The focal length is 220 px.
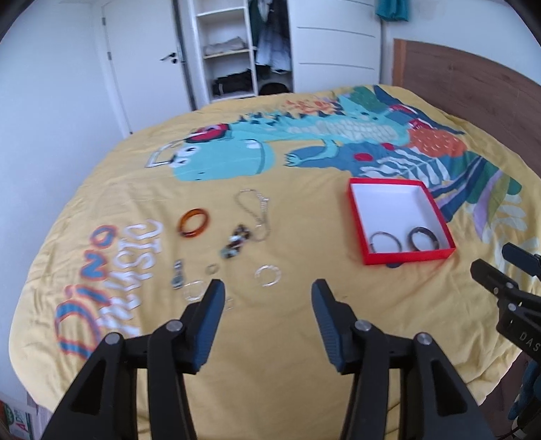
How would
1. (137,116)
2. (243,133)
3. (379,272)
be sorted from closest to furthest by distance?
(379,272), (243,133), (137,116)

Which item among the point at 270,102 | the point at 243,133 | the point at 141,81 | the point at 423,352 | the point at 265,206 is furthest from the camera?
the point at 141,81

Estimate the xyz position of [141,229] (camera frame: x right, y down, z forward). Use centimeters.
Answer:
(-30.9, 2.0, 45.6)

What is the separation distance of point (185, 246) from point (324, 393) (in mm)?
366

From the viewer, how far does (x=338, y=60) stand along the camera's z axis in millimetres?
1272

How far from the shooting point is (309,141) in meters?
0.684

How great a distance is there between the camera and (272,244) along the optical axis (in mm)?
405

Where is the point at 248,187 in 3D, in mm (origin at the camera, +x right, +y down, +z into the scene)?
(-55, -80, 532)

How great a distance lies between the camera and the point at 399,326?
263 mm

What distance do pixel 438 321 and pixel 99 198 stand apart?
968mm

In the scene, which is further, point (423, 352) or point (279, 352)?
point (279, 352)

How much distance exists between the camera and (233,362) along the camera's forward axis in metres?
0.253

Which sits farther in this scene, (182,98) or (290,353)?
(182,98)

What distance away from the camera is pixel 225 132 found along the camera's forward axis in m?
0.797

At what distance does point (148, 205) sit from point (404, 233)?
0.619 m

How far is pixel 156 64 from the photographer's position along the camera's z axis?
4.670 feet

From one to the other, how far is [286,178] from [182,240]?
0.954 feet

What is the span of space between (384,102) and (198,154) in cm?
91.1

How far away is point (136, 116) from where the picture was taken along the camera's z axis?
182.8 cm

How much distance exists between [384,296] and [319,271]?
0.121m

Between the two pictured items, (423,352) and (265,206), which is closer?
(423,352)

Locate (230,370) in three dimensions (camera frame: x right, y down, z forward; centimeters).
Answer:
(-5.4, 20.6, 24.5)

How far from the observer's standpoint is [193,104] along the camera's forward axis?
1.818 metres
